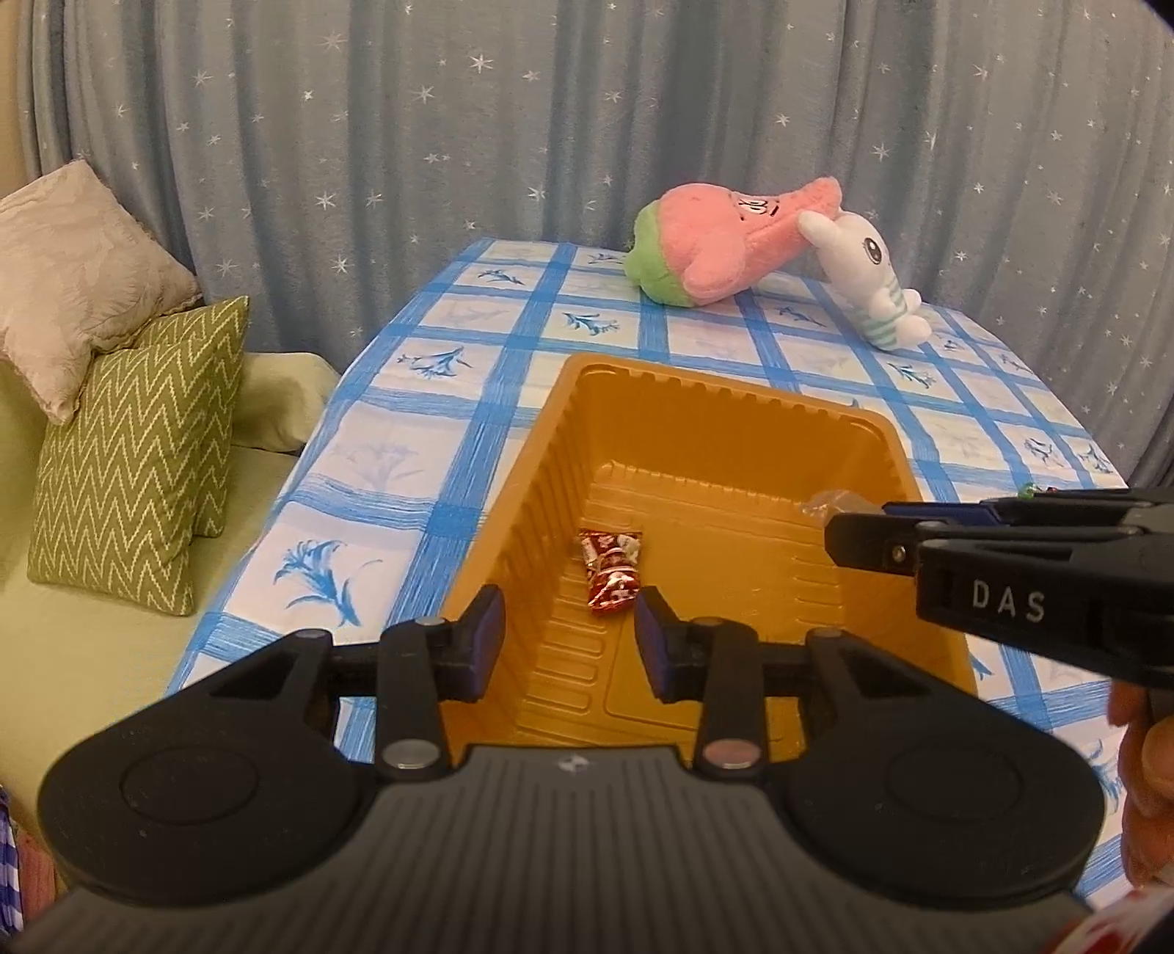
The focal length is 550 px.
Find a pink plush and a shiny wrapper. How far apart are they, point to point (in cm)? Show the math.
Pink plush: pixel (720, 243), depth ≈ 49.1 cm
Shiny wrapper: pixel (610, 580), depth ≈ 26.9 cm
Gap in the image plane ≈ 30.1 cm
Depth gap = 49.1 - 26.9 = 22.2 cm
Straight-line distance = √(gap in the image plane² + depth gap²) = √(30.1² + 22.2²) = 37.4 cm
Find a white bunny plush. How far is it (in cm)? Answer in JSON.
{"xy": [874, 287], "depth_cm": 48.7}
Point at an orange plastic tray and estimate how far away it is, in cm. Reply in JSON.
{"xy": [734, 393], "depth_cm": 32.3}
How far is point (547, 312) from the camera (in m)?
0.534
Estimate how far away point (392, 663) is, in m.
0.083
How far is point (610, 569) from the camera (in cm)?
27.4
